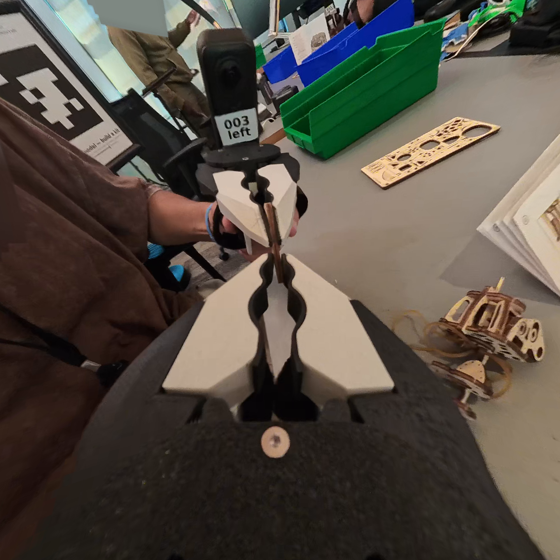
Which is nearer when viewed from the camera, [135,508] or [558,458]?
[135,508]

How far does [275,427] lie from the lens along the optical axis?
5.2 centimetres

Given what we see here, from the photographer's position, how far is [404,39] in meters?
0.503

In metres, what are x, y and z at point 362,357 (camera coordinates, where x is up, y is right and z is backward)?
(-0.024, 0.025, -0.072)

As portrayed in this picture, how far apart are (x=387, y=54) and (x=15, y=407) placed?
88.6 centimetres

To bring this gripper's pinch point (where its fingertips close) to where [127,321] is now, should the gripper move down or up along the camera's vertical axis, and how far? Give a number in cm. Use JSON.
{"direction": "down", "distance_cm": 7.1}

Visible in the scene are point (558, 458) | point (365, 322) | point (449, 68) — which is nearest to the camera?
point (365, 322)

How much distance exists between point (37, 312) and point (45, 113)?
1.694ft

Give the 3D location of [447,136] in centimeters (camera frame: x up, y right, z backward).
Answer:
(22.4, 26.1, -36.6)

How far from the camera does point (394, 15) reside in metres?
0.655

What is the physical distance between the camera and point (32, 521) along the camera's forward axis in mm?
194

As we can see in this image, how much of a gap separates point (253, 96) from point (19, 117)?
0.939 feet

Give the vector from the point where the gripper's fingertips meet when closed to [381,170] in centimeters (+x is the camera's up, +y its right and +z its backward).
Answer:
(16.6, 16.9, -23.8)

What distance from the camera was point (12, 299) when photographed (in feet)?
0.718

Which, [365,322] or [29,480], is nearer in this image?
[365,322]

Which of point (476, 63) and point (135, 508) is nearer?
point (135, 508)

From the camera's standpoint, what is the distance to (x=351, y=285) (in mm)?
281

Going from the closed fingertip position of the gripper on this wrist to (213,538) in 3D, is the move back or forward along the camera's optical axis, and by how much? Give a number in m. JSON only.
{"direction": "back", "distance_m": 0.114}

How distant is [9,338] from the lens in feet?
0.695

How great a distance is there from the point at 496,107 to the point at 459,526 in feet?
1.768

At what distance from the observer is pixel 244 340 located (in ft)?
0.256

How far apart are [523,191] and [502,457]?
19.0 cm

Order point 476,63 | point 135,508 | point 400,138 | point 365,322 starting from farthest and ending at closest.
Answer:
point 476,63
point 400,138
point 365,322
point 135,508

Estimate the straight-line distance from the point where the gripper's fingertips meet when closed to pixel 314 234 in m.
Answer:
0.237

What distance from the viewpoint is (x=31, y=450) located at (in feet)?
0.675

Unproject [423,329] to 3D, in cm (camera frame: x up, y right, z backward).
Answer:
(-4.5, 13.1, -21.4)

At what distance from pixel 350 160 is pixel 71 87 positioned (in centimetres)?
64.6
